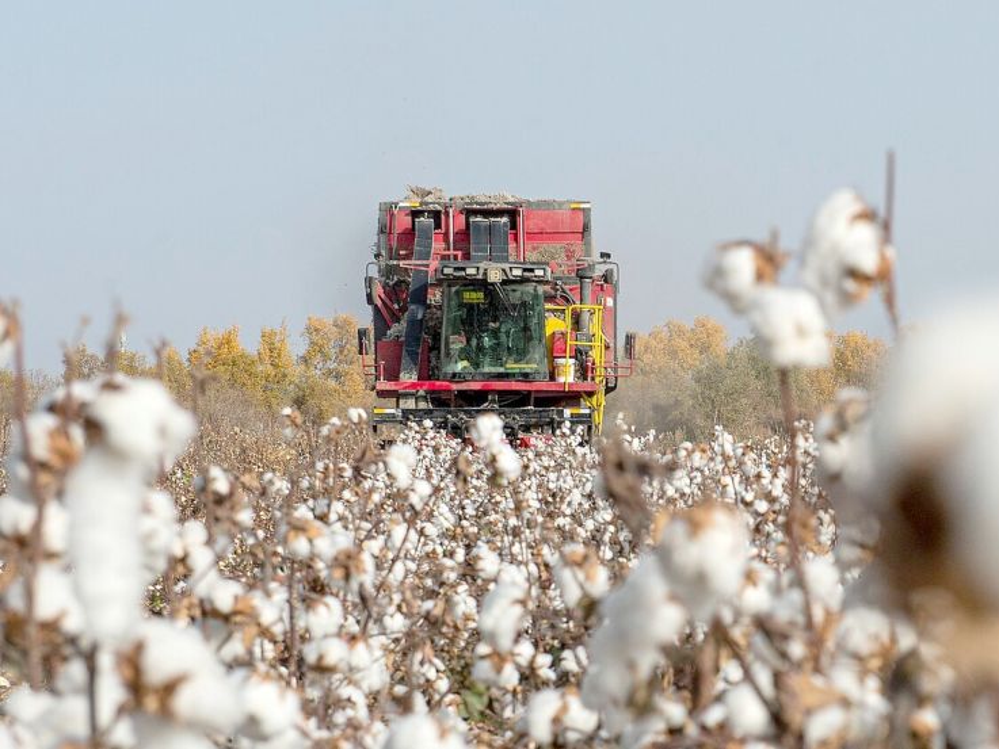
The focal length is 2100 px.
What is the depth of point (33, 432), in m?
1.403
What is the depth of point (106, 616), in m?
1.374
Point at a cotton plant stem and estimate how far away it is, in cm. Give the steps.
Location: (39, 514)
Edges: (15, 316), (37, 687)
Span in pixels = sqrt((37 - 15)^2 + (687 - 316)^2) = 372 px
True span ≈ 25.0 cm
Depth = focal length * true span / span in pixels = 2100 * 25.0 / 372 = 141.1 cm
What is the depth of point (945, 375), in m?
1.326
